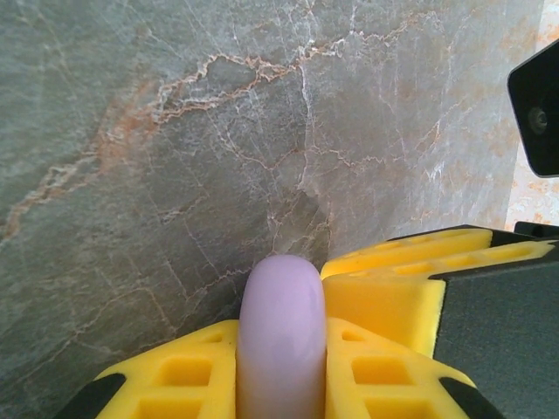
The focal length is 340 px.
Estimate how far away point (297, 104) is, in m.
0.110
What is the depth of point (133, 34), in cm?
6.9
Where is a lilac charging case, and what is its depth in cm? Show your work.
Pixel: (282, 305)
Edges: (237, 336), (325, 337)
Apparent size = sqrt((325 - 237)^2 + (337 - 336)^2) = 88 px
Actual size: about 1.9 cm
Depth = focal length * actual size / apparent size = 340 * 1.9 / 88 = 7.3 cm
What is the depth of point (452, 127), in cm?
23.5
